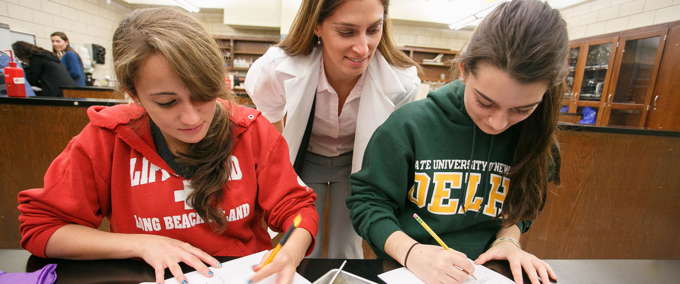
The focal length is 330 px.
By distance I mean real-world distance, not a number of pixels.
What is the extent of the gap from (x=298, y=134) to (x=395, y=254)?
699mm

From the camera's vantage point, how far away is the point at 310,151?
1.43m

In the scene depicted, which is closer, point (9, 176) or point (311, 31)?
point (311, 31)

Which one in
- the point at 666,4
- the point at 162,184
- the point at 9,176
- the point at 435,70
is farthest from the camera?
the point at 435,70

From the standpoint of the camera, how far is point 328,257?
4.95ft

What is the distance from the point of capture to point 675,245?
1.93m

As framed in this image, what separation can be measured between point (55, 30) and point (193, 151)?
20.1 ft

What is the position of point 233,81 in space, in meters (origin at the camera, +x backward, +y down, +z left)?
(-5.44, -1.01, 1.78)

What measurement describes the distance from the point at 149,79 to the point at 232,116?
0.81ft

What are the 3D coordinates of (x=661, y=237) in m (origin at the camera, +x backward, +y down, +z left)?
(-1.92, 0.56, -1.90)

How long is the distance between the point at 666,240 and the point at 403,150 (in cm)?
210

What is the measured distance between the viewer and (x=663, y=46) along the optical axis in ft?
11.6

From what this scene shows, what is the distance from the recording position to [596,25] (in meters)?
4.49

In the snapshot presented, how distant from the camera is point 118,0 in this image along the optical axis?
6148 mm

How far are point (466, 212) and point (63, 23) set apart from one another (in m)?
6.72

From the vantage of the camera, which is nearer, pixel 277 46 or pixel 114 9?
pixel 277 46

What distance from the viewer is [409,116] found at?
943 mm

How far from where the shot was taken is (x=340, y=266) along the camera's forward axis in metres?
0.65

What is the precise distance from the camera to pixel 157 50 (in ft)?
2.21

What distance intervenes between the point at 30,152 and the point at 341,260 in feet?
6.48

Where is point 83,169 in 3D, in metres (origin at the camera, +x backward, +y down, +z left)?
(-0.75, 0.06, 0.59)

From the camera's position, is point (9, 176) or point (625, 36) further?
point (625, 36)

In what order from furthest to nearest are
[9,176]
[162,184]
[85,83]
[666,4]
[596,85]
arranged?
[85,83] → [596,85] → [666,4] → [9,176] → [162,184]
